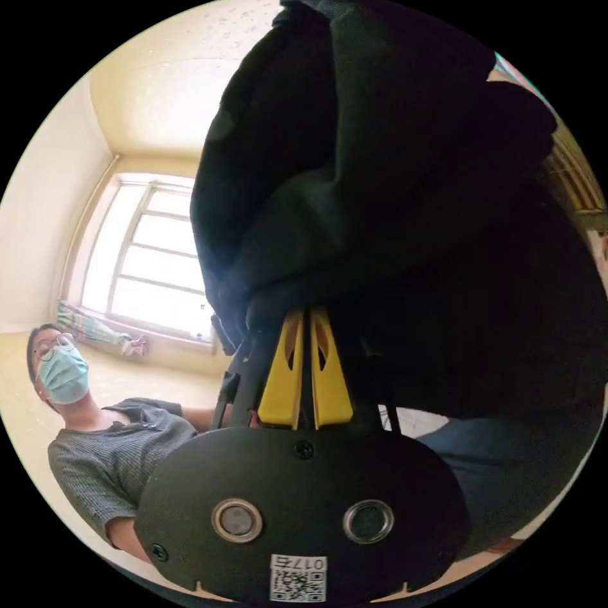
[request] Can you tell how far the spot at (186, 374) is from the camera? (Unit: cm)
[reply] 136 centimeters
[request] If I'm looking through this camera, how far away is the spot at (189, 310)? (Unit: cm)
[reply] 156 centimeters
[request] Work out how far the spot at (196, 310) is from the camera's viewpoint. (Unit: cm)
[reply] 158 centimeters
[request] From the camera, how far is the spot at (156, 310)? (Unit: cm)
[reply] 144 centimeters
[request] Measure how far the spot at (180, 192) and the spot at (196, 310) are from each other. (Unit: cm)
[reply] 140 centimeters
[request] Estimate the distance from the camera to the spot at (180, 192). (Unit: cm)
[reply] 156 centimeters
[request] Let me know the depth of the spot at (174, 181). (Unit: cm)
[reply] 144 centimeters
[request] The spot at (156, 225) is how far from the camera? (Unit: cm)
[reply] 146 centimeters
